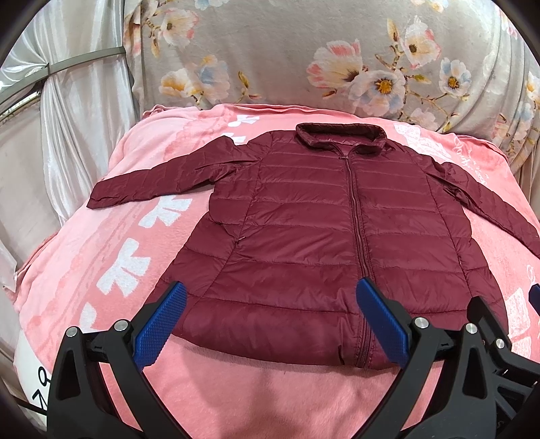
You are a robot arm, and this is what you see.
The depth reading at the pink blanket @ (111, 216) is 385 mm.
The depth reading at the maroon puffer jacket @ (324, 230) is 290 mm.
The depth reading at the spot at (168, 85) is 615 mm.
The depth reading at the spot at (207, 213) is 352 mm.
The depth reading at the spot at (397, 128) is 582 mm.
